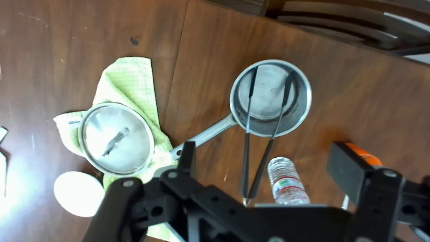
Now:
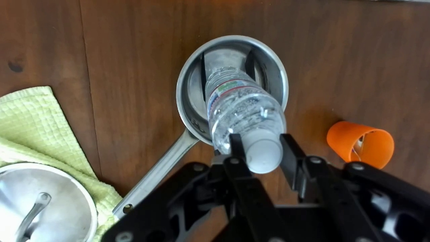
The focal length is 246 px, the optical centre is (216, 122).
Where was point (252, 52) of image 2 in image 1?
[293, 73]
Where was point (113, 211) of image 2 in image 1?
[170, 151]
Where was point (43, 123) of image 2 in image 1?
[138, 82]
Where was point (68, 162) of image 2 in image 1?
[145, 112]
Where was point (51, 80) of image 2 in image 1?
[152, 55]
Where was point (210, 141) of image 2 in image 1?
[245, 126]
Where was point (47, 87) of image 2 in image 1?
[149, 59]
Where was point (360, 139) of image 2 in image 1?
hidden
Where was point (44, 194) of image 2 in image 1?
[126, 128]
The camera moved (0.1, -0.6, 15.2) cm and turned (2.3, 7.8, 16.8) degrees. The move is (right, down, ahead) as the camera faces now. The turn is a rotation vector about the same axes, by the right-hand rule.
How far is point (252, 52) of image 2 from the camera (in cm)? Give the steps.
In image 1: (293, 73)
Lens distortion: small
With the camera's turn undone = (293, 73) rotated by (-2.3, -7.8, -16.8) degrees = (242, 70)
Disparity in y = 70 − 52 = 18 px
Pixels from centre = 70 − 122 = -52 px
Depth = (focal length × move down − pixels from centre × move ahead) / disparity = (246 × (-0.6) − (-52) × 15.2) / 18 = (-147.6 − (-790.4)) / 18 = 642.8 / 18 = 35.7 cm
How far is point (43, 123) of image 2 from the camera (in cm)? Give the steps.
In image 1: (138, 82)
Lens distortion: small
With the camera's turn undone = (138, 82) rotated by (-2.3, -7.8, -16.8) degrees = (93, 120)
Disparity in x = 93 − 43 = 50 px
Pixels from centre = 93 − 216 = -123 px
Depth = (focal length × move right − pixels from centre × move ahead) / disparity = (246 × 0.1 − (-123) × 15.2) / 50 = (24.6 − (-1869.6)) / 50 = 1894.2 / 50 = 37.9 cm
